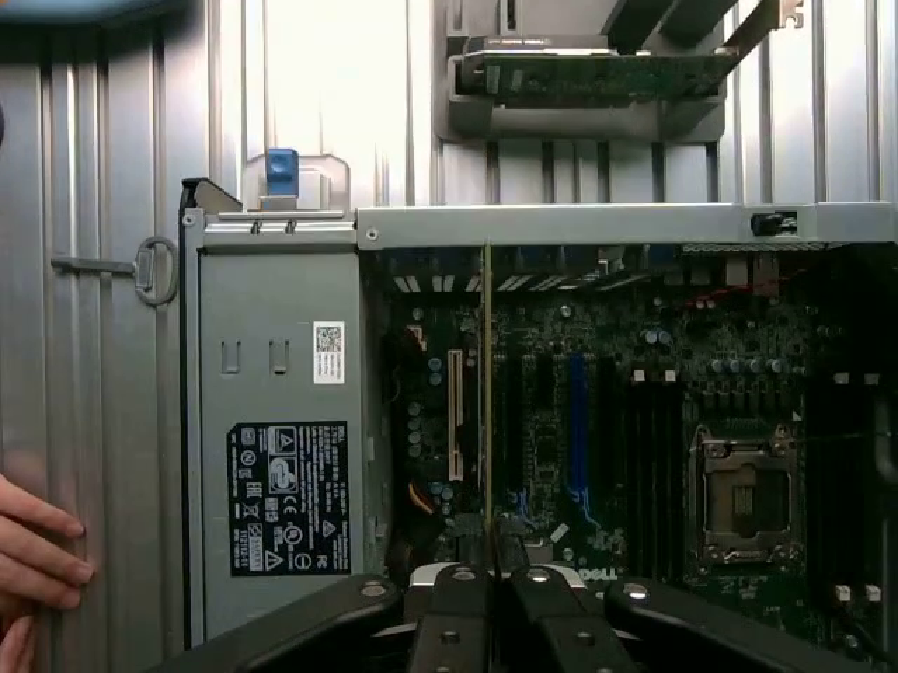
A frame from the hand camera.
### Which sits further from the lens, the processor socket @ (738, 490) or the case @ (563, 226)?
processor socket

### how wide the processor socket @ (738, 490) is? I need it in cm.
7.5

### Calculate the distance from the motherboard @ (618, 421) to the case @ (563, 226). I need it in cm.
19.1

